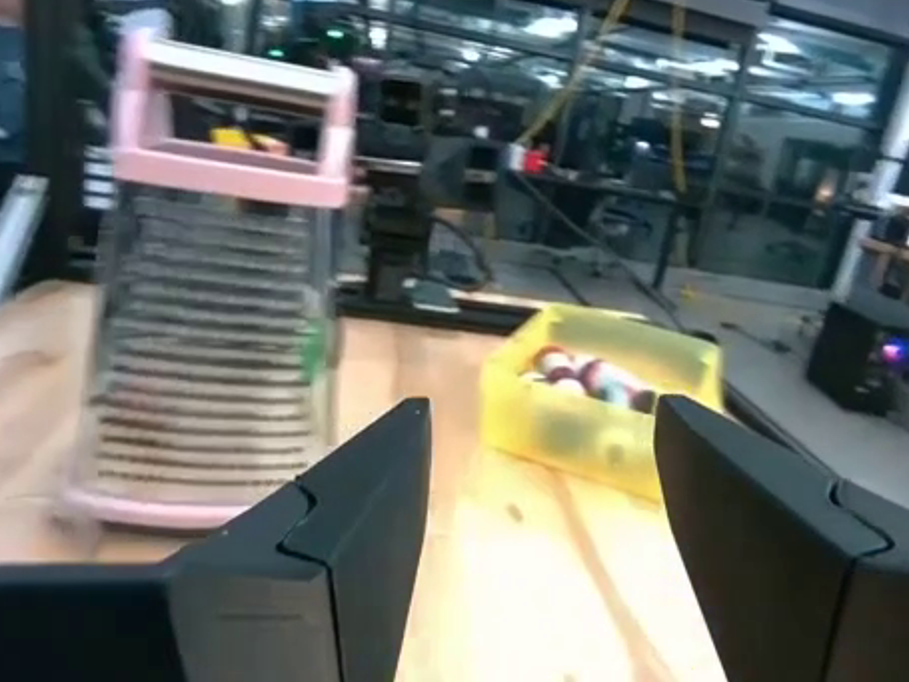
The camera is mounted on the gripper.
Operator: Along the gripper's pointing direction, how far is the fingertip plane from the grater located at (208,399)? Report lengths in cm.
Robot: Around 21.0 cm.
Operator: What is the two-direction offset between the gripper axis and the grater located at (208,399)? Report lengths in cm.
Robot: Left by 16.2 cm, down by 10.3 cm.
